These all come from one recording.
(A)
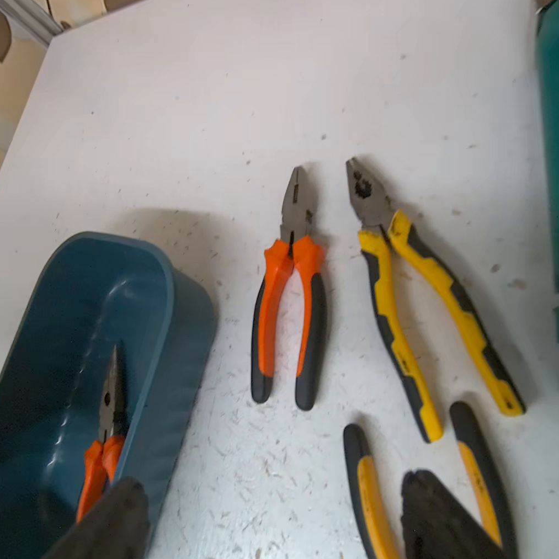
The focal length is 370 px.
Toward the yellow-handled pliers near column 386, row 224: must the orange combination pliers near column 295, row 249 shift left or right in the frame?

right

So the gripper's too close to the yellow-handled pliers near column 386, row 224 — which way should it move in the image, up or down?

down

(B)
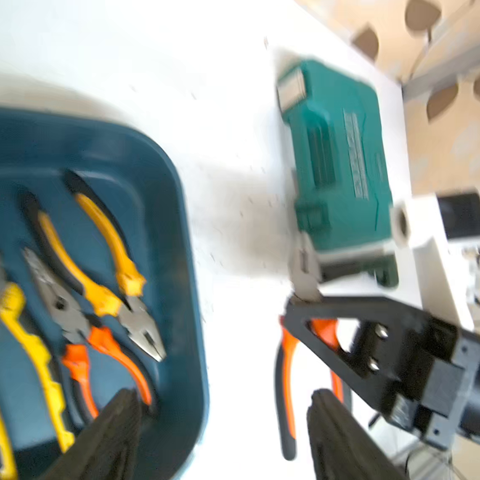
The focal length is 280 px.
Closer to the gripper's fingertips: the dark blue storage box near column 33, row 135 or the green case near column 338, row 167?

dark blue storage box

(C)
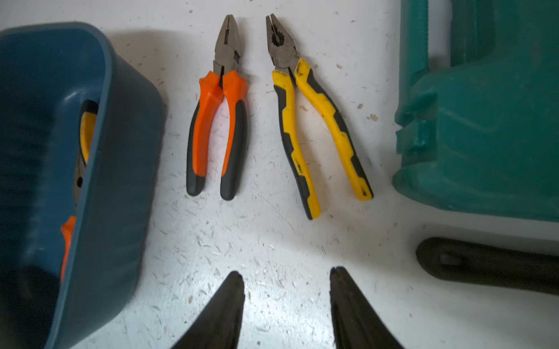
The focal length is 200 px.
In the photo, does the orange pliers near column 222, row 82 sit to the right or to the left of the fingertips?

left

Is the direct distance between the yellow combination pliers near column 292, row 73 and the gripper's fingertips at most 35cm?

Yep

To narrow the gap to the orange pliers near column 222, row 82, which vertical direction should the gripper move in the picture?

up

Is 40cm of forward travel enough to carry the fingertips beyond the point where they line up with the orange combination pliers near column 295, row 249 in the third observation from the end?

Yep

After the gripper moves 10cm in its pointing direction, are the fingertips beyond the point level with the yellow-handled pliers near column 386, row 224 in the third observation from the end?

Nope

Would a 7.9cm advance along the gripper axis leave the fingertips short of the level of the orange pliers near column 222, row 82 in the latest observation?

Yep

